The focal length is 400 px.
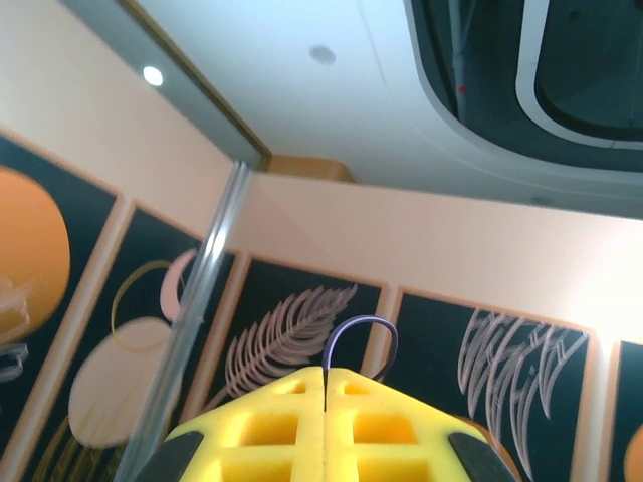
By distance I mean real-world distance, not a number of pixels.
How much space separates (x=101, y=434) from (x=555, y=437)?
31.37 inches

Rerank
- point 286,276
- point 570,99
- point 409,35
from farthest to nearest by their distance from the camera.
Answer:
point 570,99
point 409,35
point 286,276

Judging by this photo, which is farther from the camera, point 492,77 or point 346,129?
point 346,129

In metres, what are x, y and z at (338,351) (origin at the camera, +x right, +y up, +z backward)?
(0.036, -0.210, -0.766)

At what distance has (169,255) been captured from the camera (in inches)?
32.64

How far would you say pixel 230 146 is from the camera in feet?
10.90

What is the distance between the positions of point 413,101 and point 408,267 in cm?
177.0

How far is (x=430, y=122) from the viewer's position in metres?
2.40

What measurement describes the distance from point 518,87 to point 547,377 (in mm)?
1670

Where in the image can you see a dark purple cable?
[360,319]

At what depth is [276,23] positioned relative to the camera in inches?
79.59

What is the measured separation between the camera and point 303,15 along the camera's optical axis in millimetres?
1916

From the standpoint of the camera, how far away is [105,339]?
28.57 inches

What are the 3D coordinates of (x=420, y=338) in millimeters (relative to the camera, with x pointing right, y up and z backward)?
(183, -174, -720)

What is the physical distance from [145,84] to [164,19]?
1.95 metres

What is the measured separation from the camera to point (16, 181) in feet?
1.80

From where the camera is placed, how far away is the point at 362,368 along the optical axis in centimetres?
73.9
